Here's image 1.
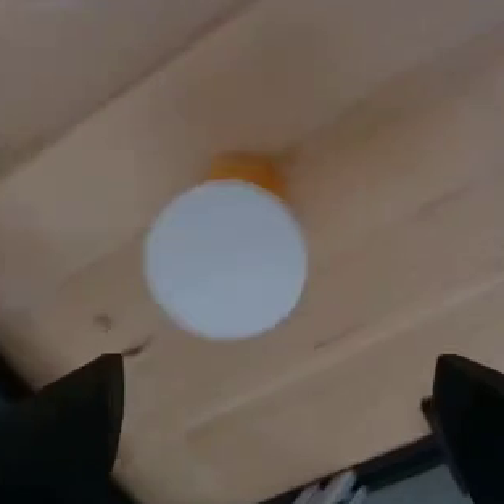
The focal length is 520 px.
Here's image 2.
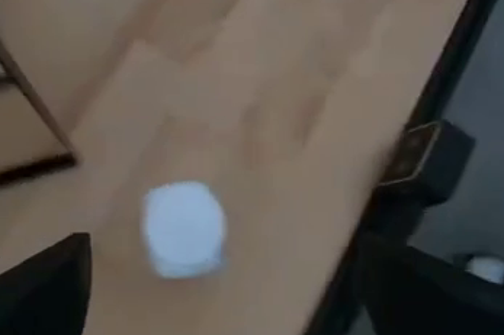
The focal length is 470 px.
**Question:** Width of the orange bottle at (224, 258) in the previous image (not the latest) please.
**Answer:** Approximately 44 millimeters.

